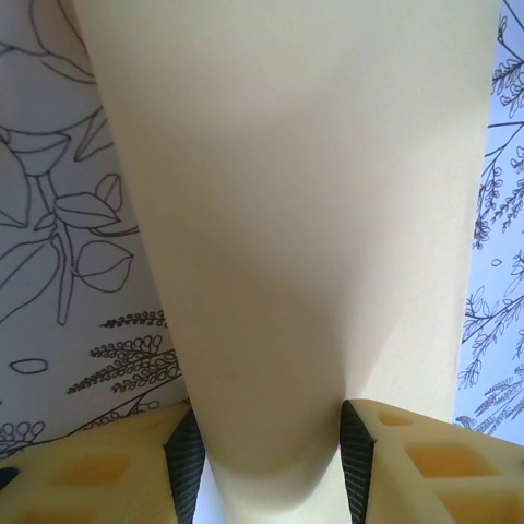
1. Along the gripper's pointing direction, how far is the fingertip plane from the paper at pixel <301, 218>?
0.7 cm
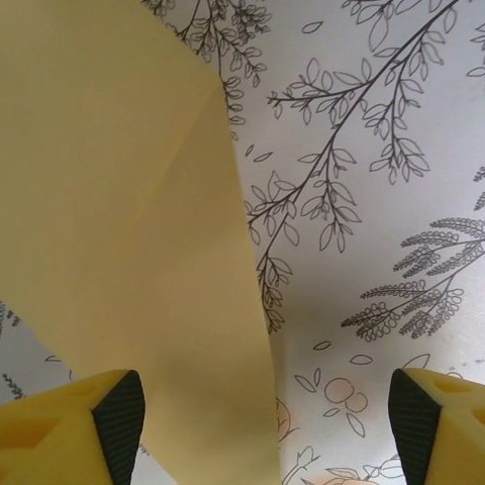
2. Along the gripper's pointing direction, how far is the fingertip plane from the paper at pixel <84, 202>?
4.7 cm
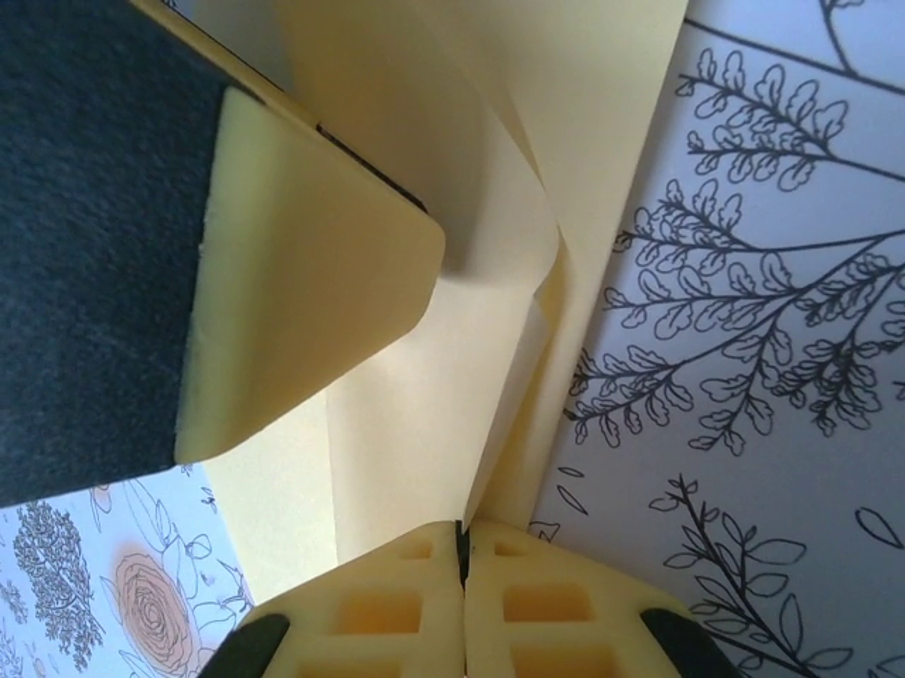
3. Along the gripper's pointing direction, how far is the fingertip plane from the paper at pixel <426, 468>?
0.8 cm
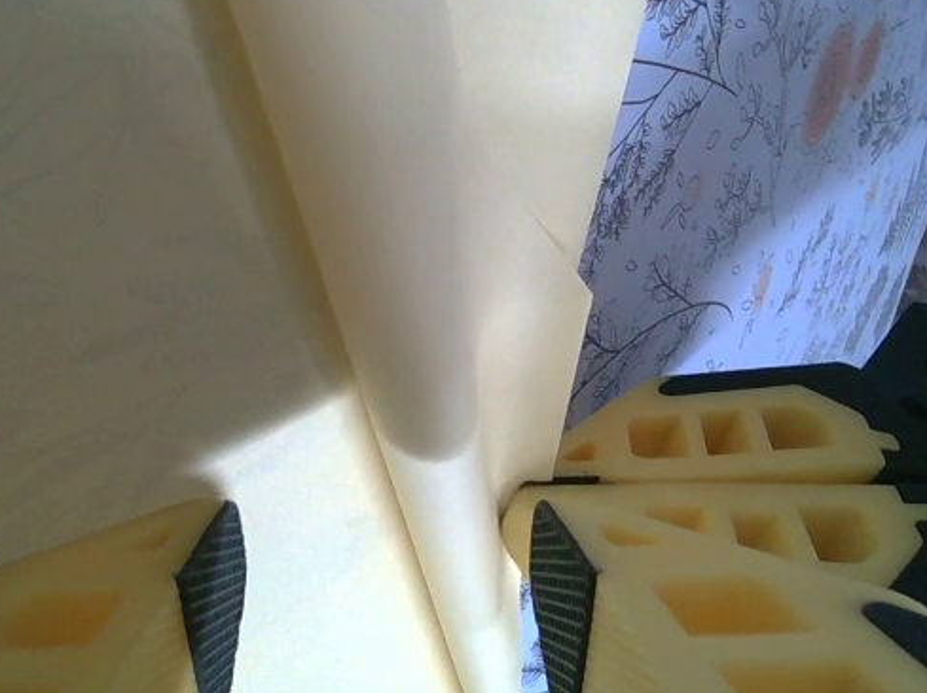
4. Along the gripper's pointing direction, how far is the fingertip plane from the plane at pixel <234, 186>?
0.6 cm
